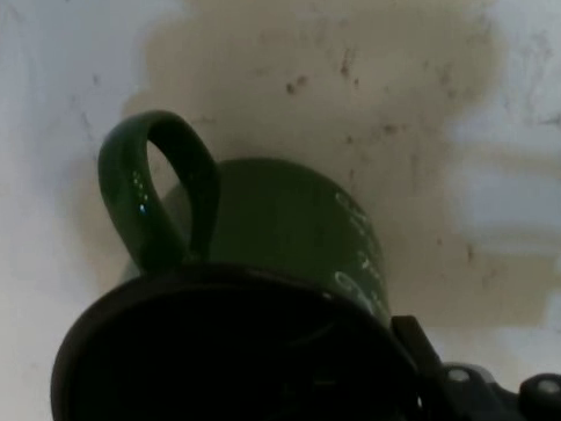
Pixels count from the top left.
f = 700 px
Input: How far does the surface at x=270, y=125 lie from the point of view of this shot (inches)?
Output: 8.3 in
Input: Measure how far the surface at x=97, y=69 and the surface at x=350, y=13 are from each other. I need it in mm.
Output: 76 mm
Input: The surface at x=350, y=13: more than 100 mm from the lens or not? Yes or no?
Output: yes
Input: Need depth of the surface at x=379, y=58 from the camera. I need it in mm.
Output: 199 mm
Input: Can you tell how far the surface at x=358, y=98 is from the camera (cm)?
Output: 20.5 cm
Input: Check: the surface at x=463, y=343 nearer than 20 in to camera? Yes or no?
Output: yes
